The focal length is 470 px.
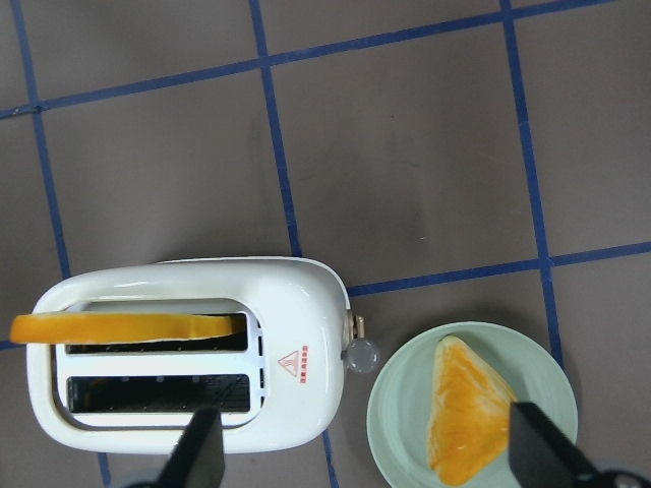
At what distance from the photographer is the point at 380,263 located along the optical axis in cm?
47.4

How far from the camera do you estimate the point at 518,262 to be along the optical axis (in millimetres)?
465

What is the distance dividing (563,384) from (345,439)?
0.22 metres

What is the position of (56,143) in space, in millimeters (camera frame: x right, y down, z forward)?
(-285, -101, 486)

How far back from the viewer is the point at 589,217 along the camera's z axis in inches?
18.04

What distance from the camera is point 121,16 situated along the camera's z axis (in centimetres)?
47.4

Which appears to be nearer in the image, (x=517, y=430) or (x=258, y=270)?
(x=517, y=430)

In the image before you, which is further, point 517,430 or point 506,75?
point 506,75

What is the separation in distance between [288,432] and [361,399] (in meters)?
0.18

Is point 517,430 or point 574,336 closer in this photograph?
point 517,430

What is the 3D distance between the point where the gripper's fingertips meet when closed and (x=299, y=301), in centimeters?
16.2

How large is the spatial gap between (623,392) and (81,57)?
64.3 cm

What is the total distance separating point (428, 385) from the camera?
0.48 meters

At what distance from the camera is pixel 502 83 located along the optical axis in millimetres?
455

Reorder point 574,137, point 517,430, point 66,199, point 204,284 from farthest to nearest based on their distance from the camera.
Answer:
point 66,199 → point 574,137 → point 204,284 → point 517,430

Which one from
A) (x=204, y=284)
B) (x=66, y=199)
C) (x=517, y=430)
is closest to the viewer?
(x=517, y=430)

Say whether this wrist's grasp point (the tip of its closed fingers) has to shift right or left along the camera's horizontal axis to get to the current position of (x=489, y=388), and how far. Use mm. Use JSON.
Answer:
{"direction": "right", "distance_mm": 135}

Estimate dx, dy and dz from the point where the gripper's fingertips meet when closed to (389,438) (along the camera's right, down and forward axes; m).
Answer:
(0.047, 0.140, 0.316)

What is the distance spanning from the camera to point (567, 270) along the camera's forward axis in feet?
1.52

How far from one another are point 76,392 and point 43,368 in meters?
0.03

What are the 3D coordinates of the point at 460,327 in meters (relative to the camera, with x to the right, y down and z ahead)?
(0.124, 0.084, 0.454)

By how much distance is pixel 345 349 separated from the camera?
33.8 centimetres

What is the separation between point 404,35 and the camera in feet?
1.50

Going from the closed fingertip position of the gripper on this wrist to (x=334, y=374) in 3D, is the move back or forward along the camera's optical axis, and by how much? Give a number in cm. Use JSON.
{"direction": "forward", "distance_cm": 15.8}

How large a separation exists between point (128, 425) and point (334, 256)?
23.6 cm

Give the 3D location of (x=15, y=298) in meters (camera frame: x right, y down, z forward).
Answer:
(-0.338, 0.062, 0.500)

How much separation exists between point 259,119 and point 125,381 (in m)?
0.27
